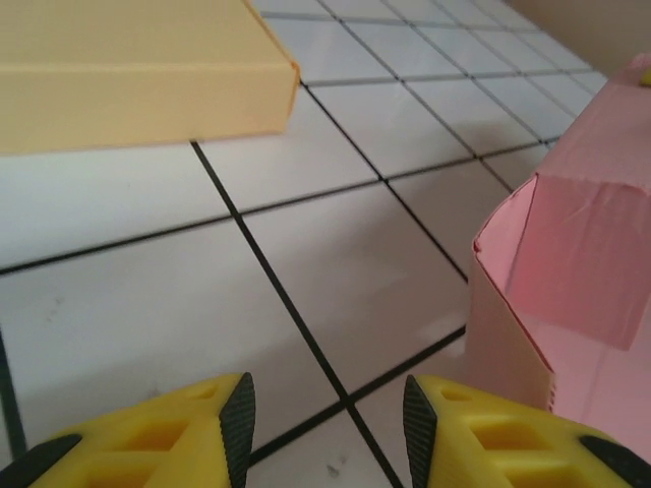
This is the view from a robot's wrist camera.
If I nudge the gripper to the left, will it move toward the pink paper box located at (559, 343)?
no
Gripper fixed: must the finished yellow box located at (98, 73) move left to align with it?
no
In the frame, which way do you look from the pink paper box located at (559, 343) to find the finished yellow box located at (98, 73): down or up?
up
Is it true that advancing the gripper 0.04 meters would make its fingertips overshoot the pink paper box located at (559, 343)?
no
